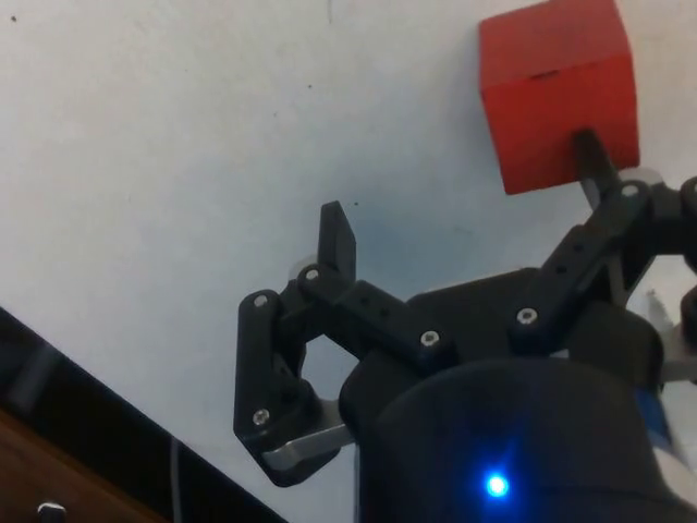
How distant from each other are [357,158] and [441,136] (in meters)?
0.041

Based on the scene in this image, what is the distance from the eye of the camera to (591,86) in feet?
0.718

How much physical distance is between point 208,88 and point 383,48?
0.266 feet

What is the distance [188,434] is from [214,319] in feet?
0.505

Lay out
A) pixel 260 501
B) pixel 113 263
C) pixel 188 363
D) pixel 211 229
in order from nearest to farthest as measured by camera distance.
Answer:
pixel 211 229 < pixel 113 263 < pixel 188 363 < pixel 260 501

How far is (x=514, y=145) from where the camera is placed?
9.44 inches

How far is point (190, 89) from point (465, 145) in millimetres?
126

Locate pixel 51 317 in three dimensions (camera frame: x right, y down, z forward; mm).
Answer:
(-196, 29, 437)

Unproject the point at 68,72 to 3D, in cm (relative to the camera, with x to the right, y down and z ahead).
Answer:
(-12.7, -9.0, 30.0)

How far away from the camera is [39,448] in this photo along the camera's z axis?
2.156 feet

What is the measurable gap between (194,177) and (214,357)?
0.155m

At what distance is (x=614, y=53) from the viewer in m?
0.212

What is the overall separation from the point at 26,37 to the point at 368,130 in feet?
0.504

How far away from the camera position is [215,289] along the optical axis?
1.296ft

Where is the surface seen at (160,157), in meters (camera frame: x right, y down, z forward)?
(-0.094, -0.057, 0.328)

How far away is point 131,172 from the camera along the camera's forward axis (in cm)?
33.8

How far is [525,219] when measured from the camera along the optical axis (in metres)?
0.328

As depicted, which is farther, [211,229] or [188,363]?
[188,363]

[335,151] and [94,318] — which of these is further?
[94,318]

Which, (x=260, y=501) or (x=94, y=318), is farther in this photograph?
(x=260, y=501)

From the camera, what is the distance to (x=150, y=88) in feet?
0.984

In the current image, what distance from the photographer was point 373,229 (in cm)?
34.5

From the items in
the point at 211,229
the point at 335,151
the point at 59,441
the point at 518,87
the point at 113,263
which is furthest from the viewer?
the point at 59,441
